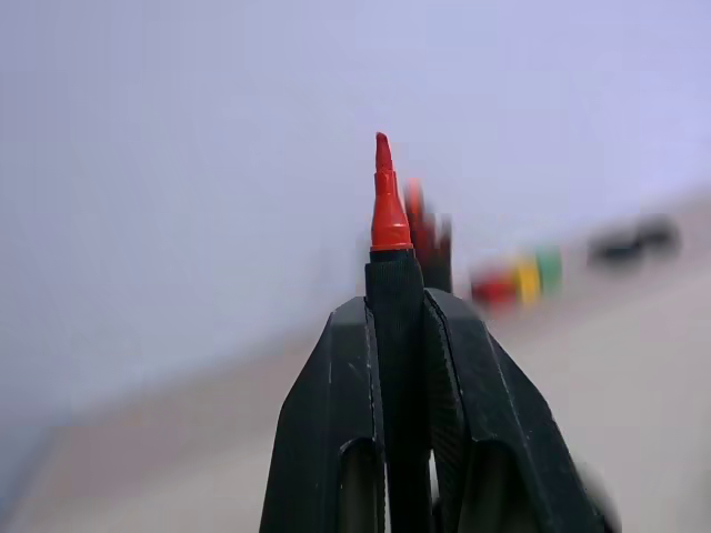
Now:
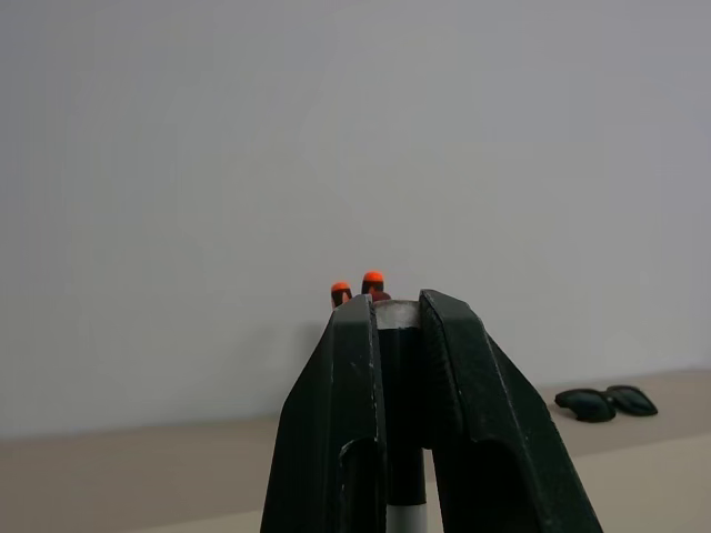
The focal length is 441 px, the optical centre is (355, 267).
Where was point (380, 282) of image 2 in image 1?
[419, 200]
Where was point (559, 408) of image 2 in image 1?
[592, 256]
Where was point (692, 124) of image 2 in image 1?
out of view
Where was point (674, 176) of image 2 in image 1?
out of view
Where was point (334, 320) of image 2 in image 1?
on the gripper
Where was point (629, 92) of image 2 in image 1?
out of view
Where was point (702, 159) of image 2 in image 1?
out of view
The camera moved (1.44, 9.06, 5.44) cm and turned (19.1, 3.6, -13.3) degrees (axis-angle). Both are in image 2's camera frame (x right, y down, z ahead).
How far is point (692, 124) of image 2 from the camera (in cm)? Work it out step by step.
Same point in image 1: out of view, so can't triangulate
Depth by eye ≈ 80.4 cm
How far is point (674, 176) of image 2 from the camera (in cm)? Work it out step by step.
Same point in image 1: out of view, so can't triangulate
Depth by eye ≈ 79.6 cm
